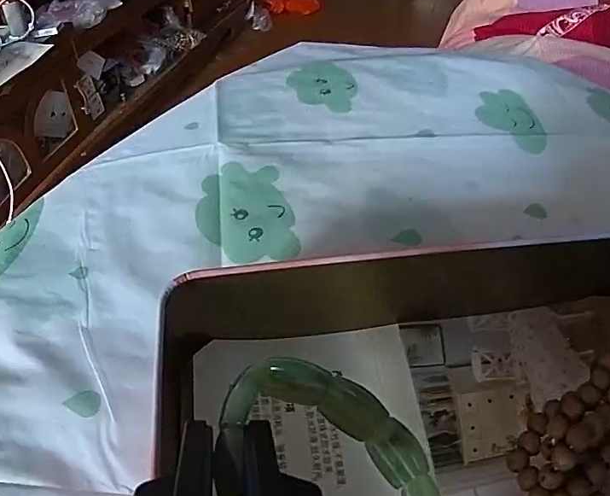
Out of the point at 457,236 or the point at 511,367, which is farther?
the point at 457,236

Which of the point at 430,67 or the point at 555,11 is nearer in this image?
the point at 430,67

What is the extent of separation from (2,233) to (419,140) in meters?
0.23

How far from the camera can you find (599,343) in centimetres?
19.4

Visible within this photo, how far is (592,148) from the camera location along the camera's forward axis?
11.36 inches

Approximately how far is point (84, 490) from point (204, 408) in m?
0.05

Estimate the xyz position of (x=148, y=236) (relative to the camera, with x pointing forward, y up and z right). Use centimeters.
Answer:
(22.9, 0.6, -7.0)

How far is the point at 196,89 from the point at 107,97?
13.92 inches

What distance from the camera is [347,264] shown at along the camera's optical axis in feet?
0.55

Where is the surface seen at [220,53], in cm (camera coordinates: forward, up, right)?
(174.3, 68.9, -27.6)

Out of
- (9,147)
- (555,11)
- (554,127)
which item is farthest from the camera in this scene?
(9,147)

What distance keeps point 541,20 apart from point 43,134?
101.3 cm

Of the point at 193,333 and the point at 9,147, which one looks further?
the point at 9,147

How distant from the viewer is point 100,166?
0.27 m

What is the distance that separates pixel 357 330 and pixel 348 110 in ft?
0.50

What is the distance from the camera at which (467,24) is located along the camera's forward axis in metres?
0.85

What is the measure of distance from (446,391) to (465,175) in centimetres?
13.0

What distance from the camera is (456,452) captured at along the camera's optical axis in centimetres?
16.5

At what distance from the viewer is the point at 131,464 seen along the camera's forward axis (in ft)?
0.52

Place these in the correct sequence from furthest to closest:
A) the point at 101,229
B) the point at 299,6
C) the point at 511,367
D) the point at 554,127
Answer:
the point at 299,6, the point at 554,127, the point at 101,229, the point at 511,367

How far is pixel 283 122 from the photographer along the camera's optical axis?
0.954ft

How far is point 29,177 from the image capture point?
3.348ft

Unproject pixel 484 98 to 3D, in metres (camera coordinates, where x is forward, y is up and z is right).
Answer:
(0.320, 0.098, 0.119)
